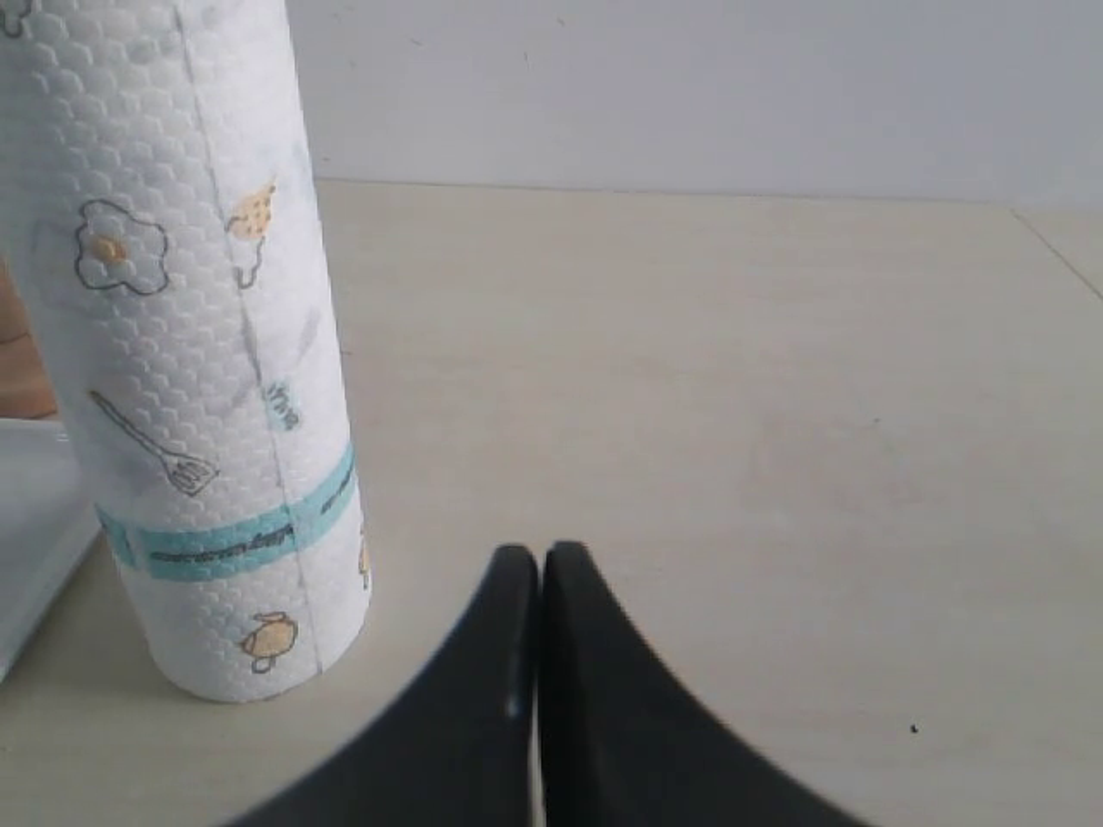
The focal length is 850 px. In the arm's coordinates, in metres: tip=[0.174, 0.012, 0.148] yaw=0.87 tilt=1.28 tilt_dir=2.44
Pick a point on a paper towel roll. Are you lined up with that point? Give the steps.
Paper towel roll: pixel (162, 233)
Spot straight below the gripper: below the image
Offset right in the image ≈ -0.090 m
Offset up in the image ≈ 0.106 m
Image right, in the arm's axes = (cos(yaw), sin(yaw)) = (cos(0.87), sin(0.87)) = (0.645, 0.764)
Image up, in the arm's axes = (-sin(yaw), cos(yaw)) = (-0.764, 0.645)
Move = offset right * image right + offset up * image up = -0.090 * (0.645, 0.764) + 0.106 * (-0.764, 0.645) = (-0.139, 0.000) m
New position = tip + move = (0.174, 0.012) + (-0.139, 0.000) = (0.035, 0.012) m
Distance to move = sqrt((-0.139)^2 + 0.000^2) = 0.139 m
Lined up (within 0.02 m)? 0.139 >= 0.02, so no
